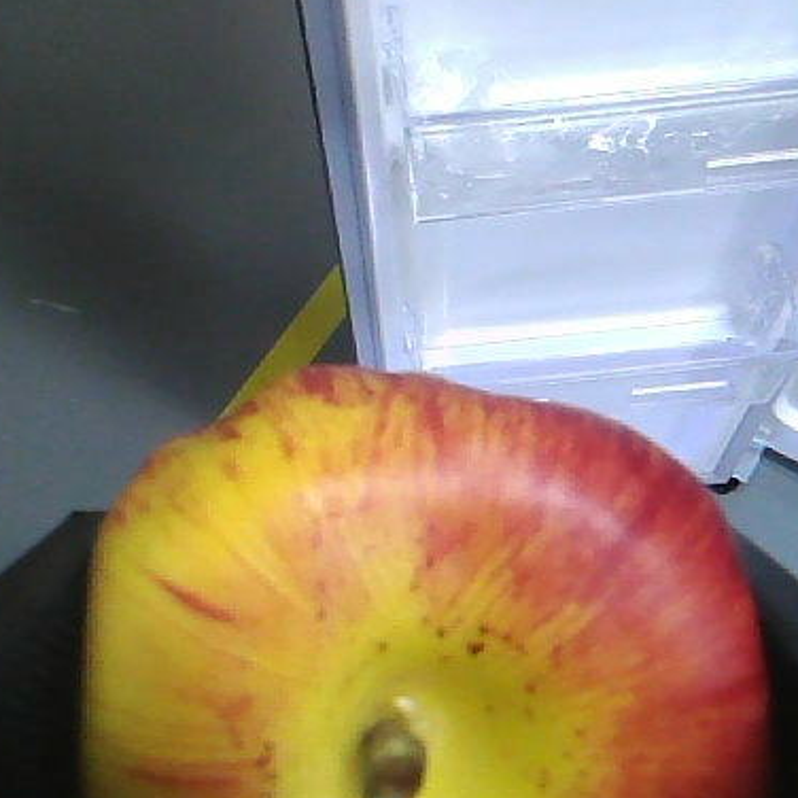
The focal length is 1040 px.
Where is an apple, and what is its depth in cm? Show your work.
Pixel: (421, 625)
Edges: (90, 620), (756, 620)
Apparent size = 756 - 90 = 666 px
Actual size ~ 5.6 cm
Distance = focal length * actual size / apparent size = 1040 * 5.6 / 666 = 8.7 cm
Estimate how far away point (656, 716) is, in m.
0.081
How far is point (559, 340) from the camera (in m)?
0.823
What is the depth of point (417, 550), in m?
0.089
